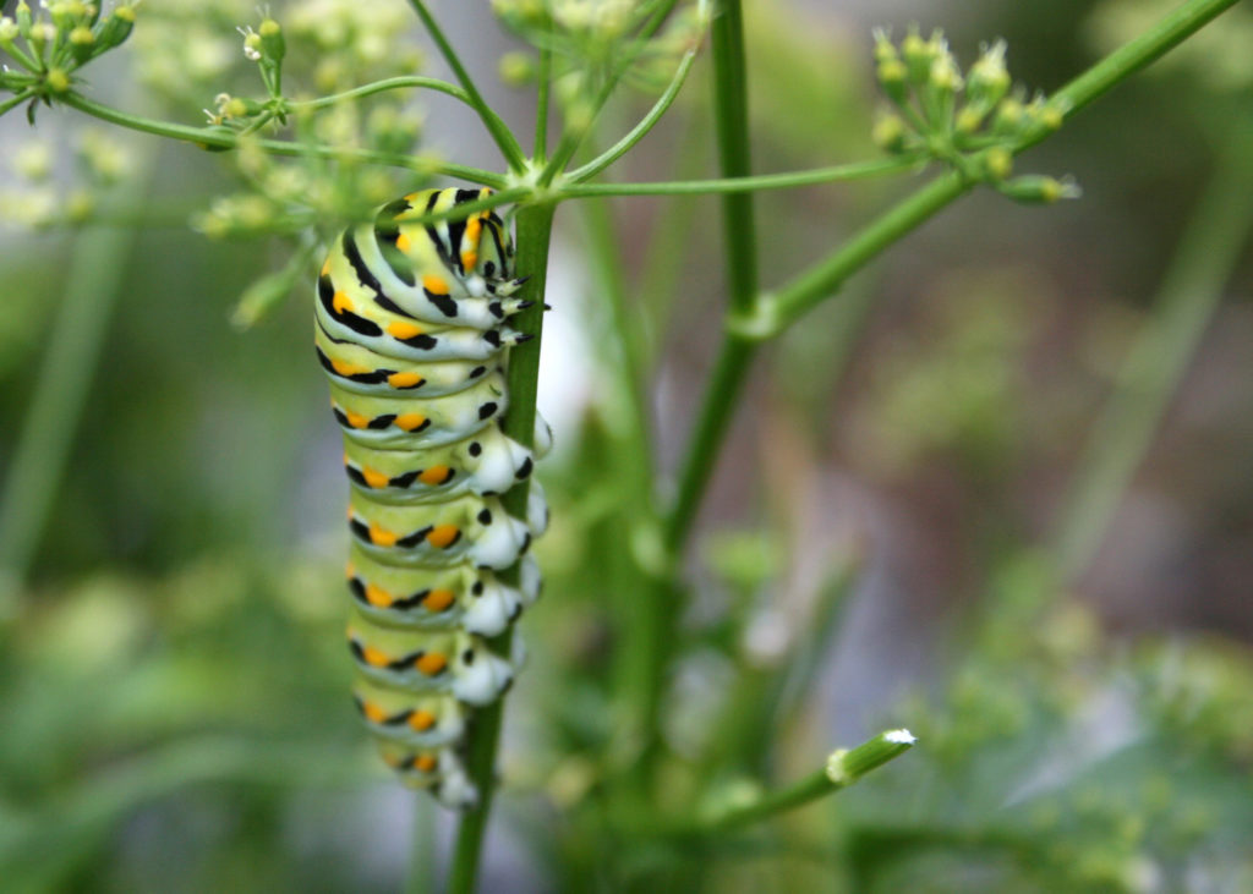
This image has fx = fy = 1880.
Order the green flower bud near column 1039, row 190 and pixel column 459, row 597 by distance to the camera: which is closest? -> Looking at the green flower bud near column 1039, row 190 and pixel column 459, row 597, the camera sits closer to the green flower bud near column 1039, row 190.
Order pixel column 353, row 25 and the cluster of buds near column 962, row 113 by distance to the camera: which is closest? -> Looking at pixel column 353, row 25 and the cluster of buds near column 962, row 113, the camera sits closer to the cluster of buds near column 962, row 113.
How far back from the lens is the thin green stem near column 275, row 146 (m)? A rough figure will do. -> The distance from the camera to the thin green stem near column 275, row 146 is 0.12 metres.
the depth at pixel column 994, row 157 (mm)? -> The range from the camera to pixel column 994, row 157 is 122 millimetres.
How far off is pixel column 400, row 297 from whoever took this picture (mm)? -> Pixel column 400, row 297 has a depth from the camera of 133 millimetres.
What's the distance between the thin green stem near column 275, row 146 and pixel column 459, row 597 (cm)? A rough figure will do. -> As the crow flies, the thin green stem near column 275, row 146 to pixel column 459, row 597 is 4 centimetres.
